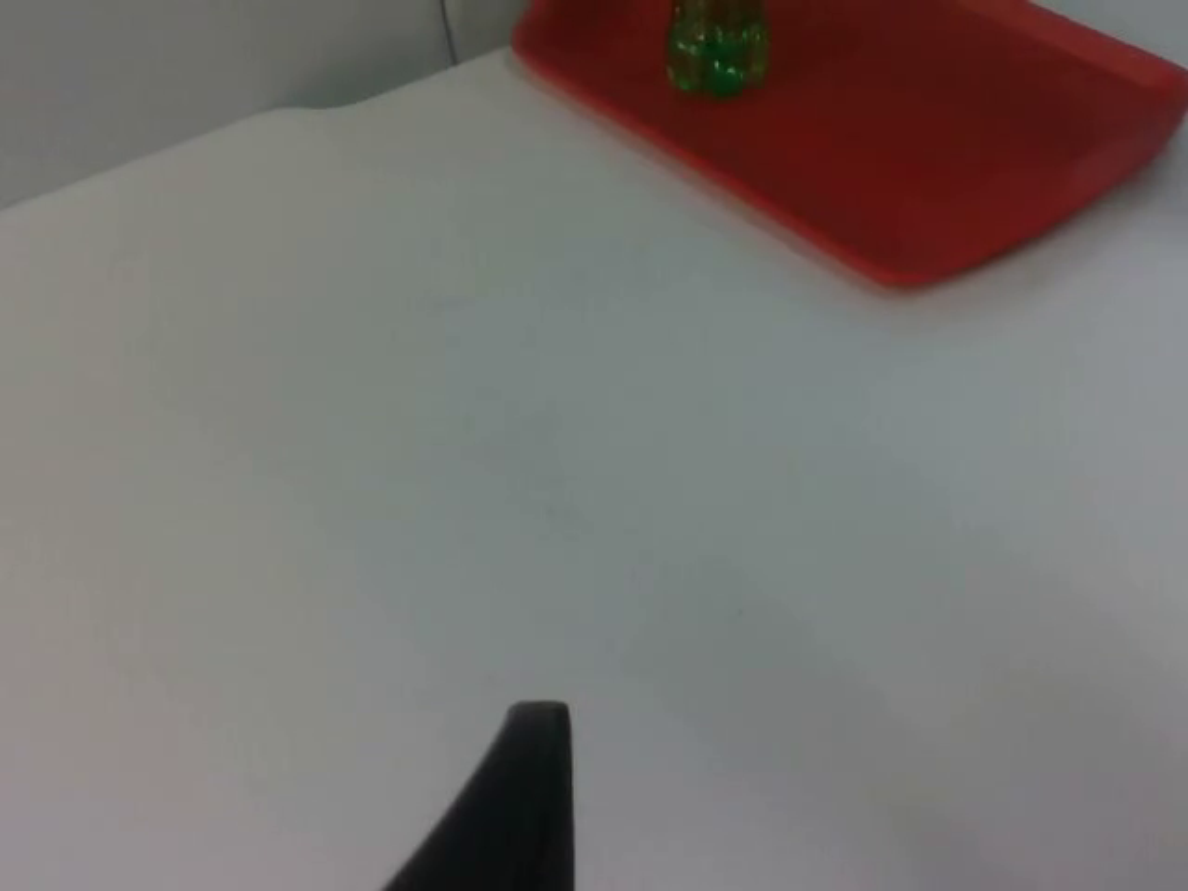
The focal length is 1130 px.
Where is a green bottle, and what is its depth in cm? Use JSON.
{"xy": [719, 38], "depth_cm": 67.1}
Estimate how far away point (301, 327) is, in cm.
59.3
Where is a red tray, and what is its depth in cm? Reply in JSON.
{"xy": [917, 134], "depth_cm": 65.5}
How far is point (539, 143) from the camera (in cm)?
68.3
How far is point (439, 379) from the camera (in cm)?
56.0
